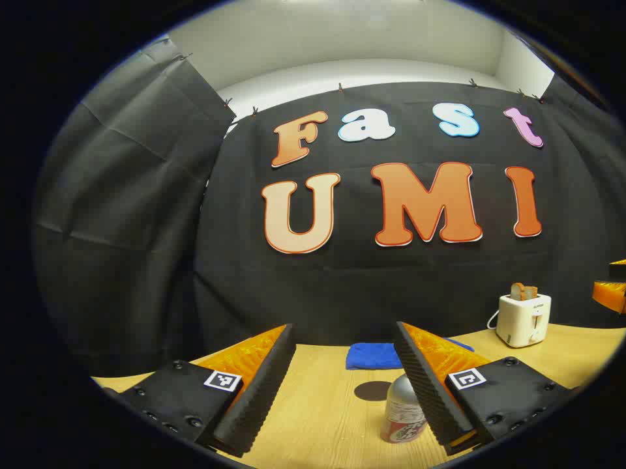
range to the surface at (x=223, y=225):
30.4 in.
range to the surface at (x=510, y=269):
16.8 in.
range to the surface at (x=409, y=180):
23.6 in.
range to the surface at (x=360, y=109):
31.7 in.
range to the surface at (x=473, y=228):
19.9 in.
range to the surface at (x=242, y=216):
30.8 in.
